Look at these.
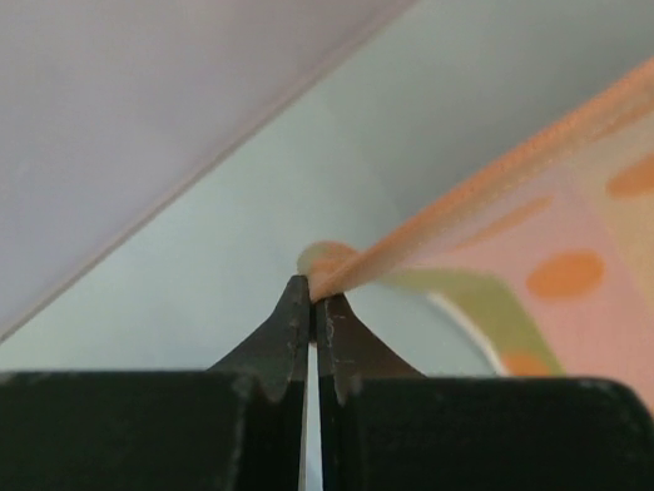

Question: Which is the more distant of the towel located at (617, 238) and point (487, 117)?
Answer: Point (487, 117).

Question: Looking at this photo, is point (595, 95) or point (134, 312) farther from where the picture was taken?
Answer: Point (134, 312).

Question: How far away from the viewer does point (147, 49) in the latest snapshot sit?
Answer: ~32cm.

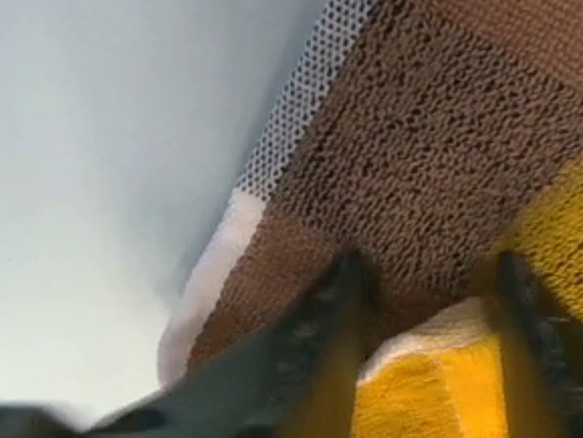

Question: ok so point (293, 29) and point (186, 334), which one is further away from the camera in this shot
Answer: Point (186, 334).

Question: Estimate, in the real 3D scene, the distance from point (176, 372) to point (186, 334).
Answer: ~1cm.

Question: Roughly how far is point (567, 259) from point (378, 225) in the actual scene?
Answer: ~3cm.

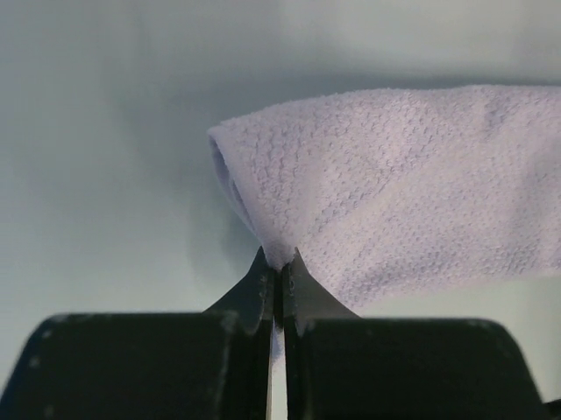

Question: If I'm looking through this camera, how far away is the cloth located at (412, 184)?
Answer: ~18cm.

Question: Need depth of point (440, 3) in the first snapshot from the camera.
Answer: ~40cm.

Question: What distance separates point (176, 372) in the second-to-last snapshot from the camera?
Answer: ~17cm.

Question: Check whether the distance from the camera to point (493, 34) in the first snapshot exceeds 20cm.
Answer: Yes.

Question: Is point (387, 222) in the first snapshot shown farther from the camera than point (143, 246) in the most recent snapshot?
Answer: Yes.

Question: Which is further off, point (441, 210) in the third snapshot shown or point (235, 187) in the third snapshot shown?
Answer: Point (441, 210) in the third snapshot shown.

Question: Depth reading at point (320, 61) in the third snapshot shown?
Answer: ~16cm.

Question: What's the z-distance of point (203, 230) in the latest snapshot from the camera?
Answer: ~18cm.

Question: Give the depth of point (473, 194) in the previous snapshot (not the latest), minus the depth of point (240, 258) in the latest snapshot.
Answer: -6cm.

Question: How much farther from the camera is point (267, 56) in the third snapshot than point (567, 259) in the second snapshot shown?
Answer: 2cm.

